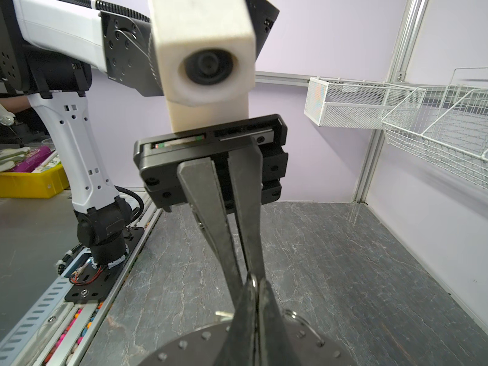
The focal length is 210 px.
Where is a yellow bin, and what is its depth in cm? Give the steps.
Location: (23, 189)
Edge pixels: (21, 172), (25, 197)
Span in the image = sqrt((25 - 21)**2 + (197 - 172)**2) = 25 px
Physical span ~ 7.9 cm
Depth = focal length * physical span / span in the image = 210 * 7.9 / 25 = 66.4 cm
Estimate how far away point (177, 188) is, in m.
0.122
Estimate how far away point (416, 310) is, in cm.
41.5
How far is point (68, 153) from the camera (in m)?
0.341
